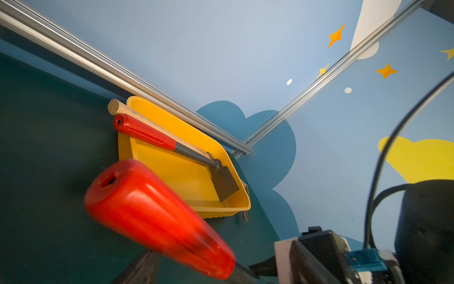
Question: Do you need to move left to be aligned with the wooden handle located at (x=117, y=108)? (yes/no)
Answer: Yes

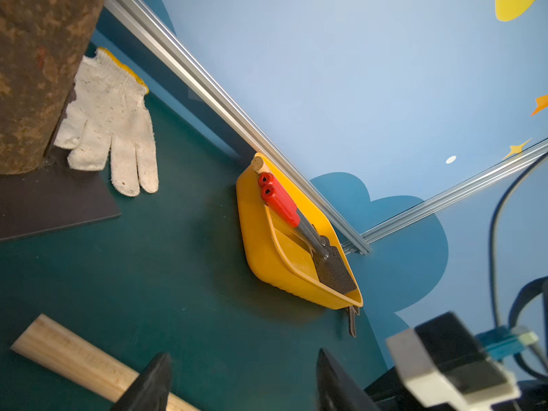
Question: Do you need to move left to be aligned with the white work glove located at (x=107, y=122)? (yes/no)
Answer: Yes

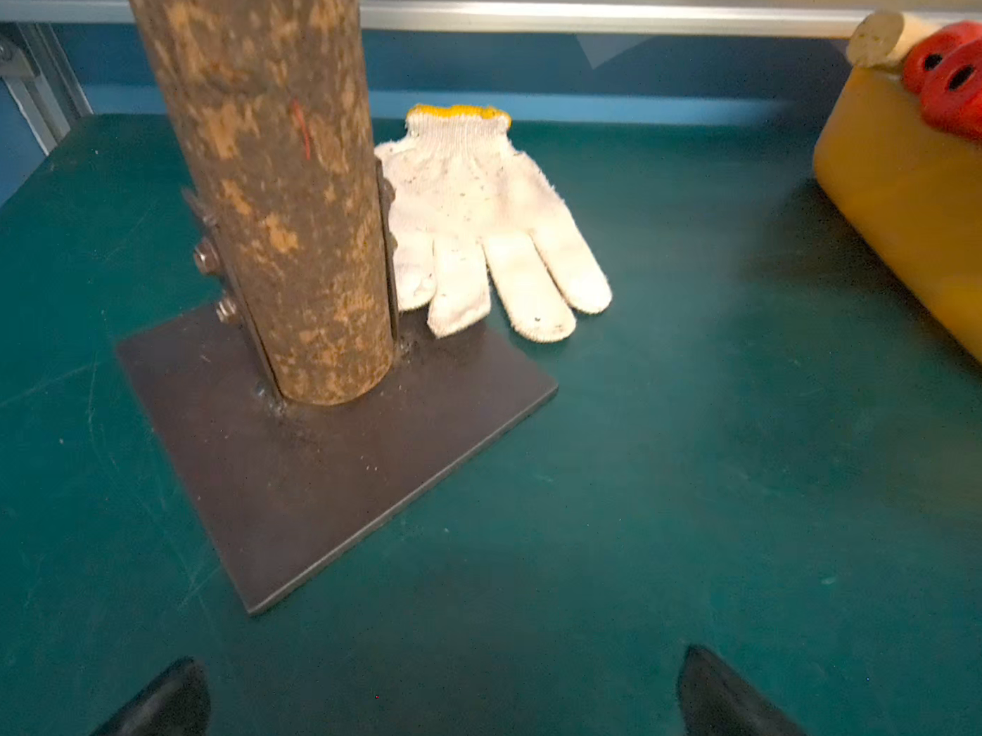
Question: Do you need to move left to be aligned with the yellow storage box located at (x=927, y=226)? (yes/no)
Answer: No

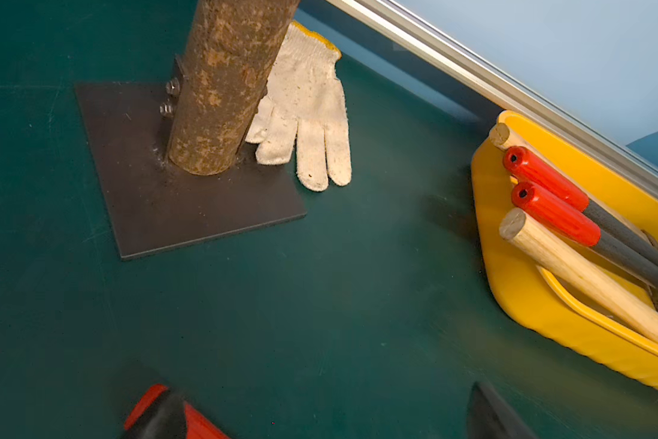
Question: Do you need to move left to be aligned with the dark base plate located at (x=170, y=209)? (yes/no)
Answer: Yes

